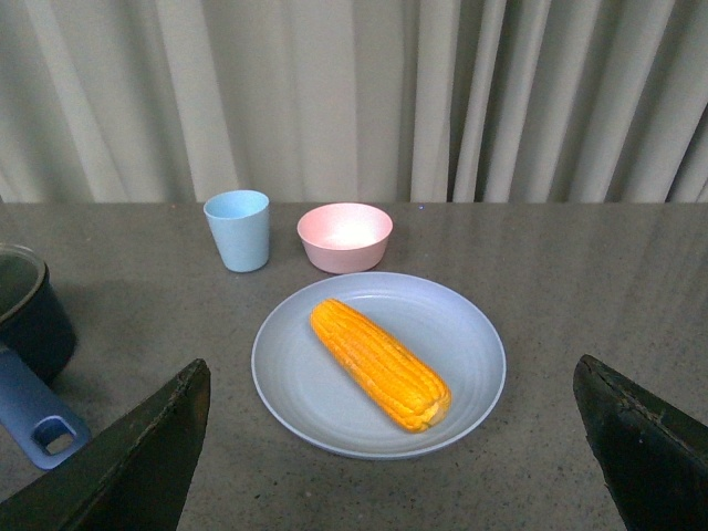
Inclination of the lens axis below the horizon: 33 degrees
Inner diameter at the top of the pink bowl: 104 millimetres
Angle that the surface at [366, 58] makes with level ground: 89 degrees
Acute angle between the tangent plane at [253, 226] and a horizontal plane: 81 degrees
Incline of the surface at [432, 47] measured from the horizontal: 87 degrees
